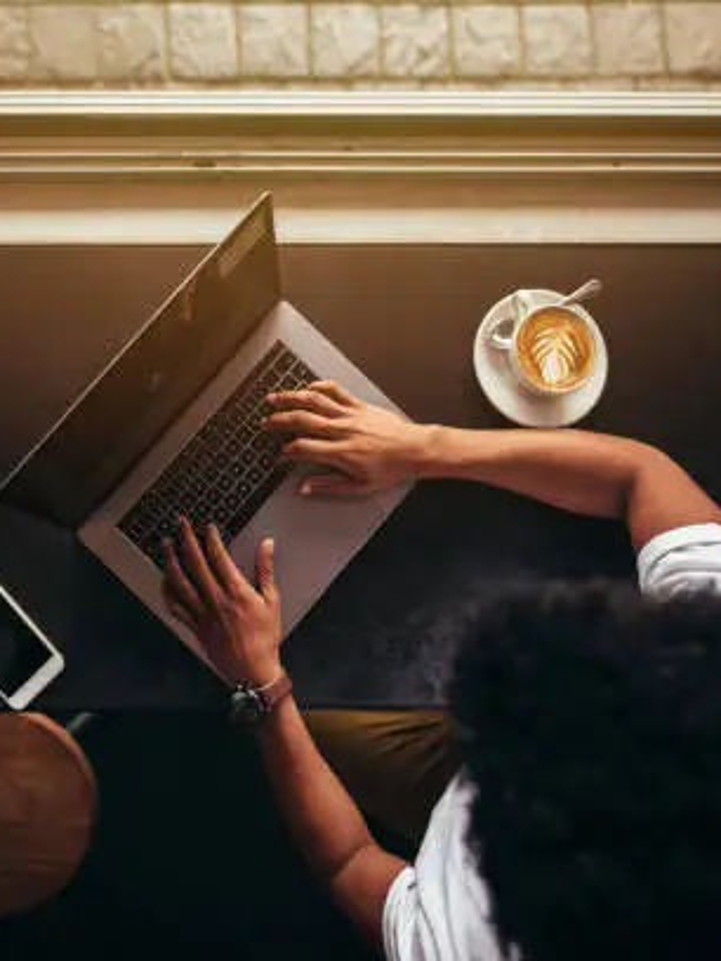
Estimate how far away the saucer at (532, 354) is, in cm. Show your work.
Edges: (540, 288), (540, 427)
Actual span parallel to the image plane ≈ 15.9 cm
Span in pixels = 427 − 288 = 139 px
Focal length ≈ 1080 px
Depth = focal length × actual span ÷ span in pixels = 1080 × 15.9 ÷ 139 = 123.5 cm
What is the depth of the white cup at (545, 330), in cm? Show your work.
Edges: (565, 294), (565, 394)
Actual span parallel to the image plane ≈ 11.0 cm
Span in pixels = 394 − 294 = 100 px
Depth = focal length × actual span ÷ span in pixels = 1080 × 11.0 ÷ 100 = 118.8 cm
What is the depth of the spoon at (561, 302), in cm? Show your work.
Edges: (515, 305), (602, 291)
Actual span parallel to the image plane ≈ 9.9 cm
Span in pixels = √((602 − 515)² + (305 − 291)²) = 88 px
Depth = focal length × actual span ÷ span in pixels = 1080 × 9.9 ÷ 88 = 121.5 cm
